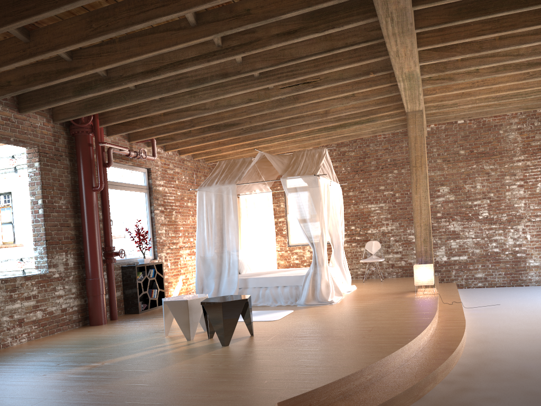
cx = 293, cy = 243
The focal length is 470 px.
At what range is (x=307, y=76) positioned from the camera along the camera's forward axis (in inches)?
251

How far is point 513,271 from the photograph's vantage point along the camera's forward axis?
10008 mm

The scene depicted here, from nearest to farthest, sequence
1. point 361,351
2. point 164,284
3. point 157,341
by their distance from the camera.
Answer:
point 361,351 < point 157,341 < point 164,284

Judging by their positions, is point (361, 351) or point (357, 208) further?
point (357, 208)

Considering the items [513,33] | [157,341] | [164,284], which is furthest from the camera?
[164,284]

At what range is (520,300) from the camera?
8349 mm

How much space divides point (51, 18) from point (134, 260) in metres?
4.81

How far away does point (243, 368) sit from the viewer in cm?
418

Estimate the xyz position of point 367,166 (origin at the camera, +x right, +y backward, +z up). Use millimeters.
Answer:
(1721, -10846, 1780)

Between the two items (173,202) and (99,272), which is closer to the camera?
(99,272)

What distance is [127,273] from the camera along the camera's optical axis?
8.11 metres

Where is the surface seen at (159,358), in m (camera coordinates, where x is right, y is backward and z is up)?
(-1.36, -4.76, -1.18)

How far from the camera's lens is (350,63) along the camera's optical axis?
20.2 ft

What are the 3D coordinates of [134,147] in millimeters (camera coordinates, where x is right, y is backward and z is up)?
(-2991, -8728, 1789)

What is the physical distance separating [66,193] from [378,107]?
5.39 m

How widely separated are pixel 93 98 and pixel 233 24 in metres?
2.98

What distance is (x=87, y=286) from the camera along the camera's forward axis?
7.14 meters

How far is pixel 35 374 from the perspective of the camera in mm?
4531

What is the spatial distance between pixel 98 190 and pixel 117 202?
1166mm

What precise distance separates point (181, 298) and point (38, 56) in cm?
301

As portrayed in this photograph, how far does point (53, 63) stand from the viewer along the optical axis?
542cm

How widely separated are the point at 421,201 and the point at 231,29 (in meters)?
4.54

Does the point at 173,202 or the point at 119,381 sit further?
the point at 173,202
